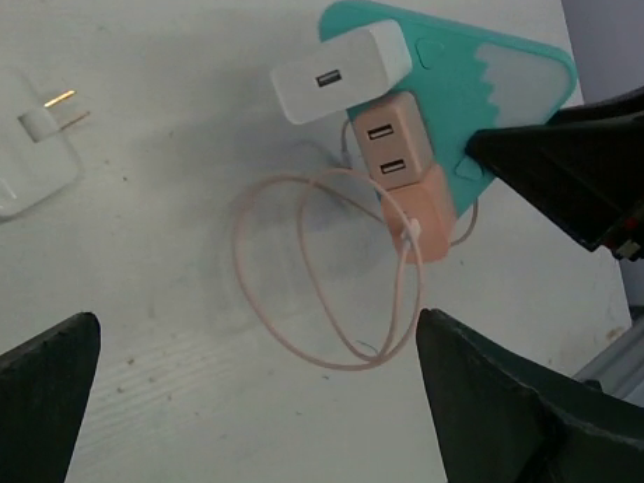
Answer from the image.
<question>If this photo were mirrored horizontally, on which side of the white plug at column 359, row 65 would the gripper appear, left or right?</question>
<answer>Right.</answer>
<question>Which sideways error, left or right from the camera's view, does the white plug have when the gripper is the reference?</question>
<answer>Right.</answer>
